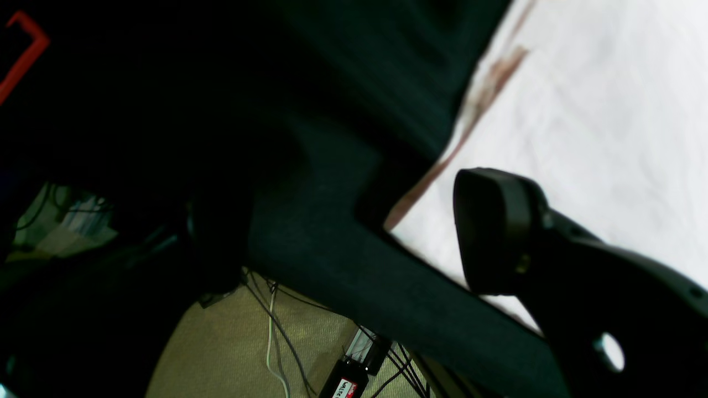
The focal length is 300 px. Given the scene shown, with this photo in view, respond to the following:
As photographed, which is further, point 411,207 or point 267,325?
point 267,325

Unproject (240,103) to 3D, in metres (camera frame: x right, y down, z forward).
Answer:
(-0.062, -0.052, 0.157)

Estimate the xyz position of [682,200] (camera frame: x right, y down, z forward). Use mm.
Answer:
(211, -1, 193)

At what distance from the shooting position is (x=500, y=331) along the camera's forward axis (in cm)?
18.2

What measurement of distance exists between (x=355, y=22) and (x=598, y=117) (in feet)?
0.51

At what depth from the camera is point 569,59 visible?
7.01 inches

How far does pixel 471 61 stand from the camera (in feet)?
0.56

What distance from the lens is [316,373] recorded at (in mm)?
938

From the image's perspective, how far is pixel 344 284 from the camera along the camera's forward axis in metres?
0.17

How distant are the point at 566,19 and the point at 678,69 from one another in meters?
0.09

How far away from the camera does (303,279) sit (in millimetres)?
166

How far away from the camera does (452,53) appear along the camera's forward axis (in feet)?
0.56

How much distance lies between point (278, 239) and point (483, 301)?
0.12 m

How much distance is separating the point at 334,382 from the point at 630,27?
951mm

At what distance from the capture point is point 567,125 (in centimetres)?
18.0

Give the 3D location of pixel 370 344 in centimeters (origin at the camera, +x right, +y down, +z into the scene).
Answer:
(3.2, 43.3, 91.1)

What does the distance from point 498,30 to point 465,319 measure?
0.560 ft

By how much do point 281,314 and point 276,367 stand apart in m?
0.16

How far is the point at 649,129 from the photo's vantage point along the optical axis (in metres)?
0.19

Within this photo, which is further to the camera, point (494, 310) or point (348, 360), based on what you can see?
point (348, 360)

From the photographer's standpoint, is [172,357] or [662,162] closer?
[662,162]
